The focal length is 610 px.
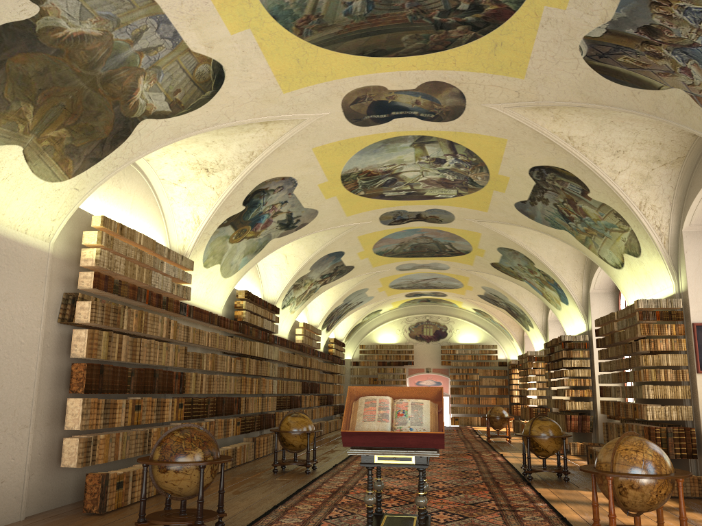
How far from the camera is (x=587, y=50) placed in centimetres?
905

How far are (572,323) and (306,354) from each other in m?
11.2

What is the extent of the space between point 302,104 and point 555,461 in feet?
40.6

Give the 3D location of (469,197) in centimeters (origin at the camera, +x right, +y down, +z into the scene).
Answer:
(336, -219, 1716)

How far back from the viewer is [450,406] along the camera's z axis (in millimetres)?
38361

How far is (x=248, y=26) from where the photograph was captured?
8971mm

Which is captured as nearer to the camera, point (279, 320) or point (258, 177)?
point (258, 177)

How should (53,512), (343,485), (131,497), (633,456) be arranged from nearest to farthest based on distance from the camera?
(633,456) → (53,512) → (131,497) → (343,485)

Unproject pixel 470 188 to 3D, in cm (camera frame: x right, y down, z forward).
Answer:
(323, -234, 1643)

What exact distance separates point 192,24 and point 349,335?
1218 inches

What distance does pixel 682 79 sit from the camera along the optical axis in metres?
8.52

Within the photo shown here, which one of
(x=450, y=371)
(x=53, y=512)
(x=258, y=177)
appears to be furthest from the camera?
(x=450, y=371)

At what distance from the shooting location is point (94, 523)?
8.74 metres

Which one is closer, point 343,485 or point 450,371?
point 343,485

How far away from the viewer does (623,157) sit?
39.7ft

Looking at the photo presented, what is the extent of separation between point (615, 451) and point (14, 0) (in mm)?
8759

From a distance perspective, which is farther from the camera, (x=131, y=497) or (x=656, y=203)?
(x=656, y=203)

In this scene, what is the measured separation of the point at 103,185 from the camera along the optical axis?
11451mm

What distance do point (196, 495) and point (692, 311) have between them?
33.0 feet

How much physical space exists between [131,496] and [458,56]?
916 centimetres

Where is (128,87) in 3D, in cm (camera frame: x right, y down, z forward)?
(-331, -280, 905)

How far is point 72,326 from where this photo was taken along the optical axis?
10.4 meters

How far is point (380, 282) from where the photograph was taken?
29.7m
